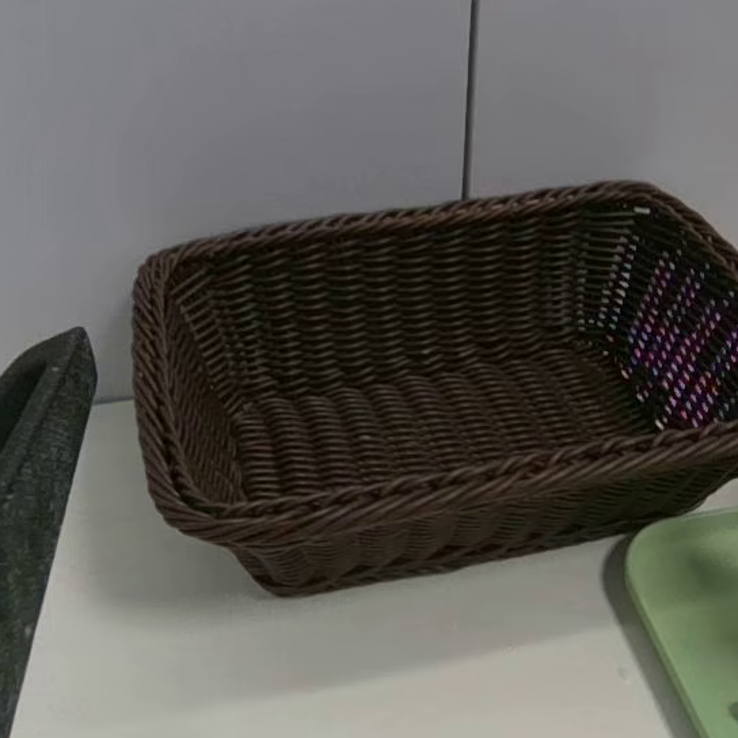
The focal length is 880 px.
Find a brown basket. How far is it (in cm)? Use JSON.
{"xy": [432, 371], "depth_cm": 51.9}
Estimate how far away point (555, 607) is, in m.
0.408
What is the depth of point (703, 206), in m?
0.512
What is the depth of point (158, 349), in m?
0.400
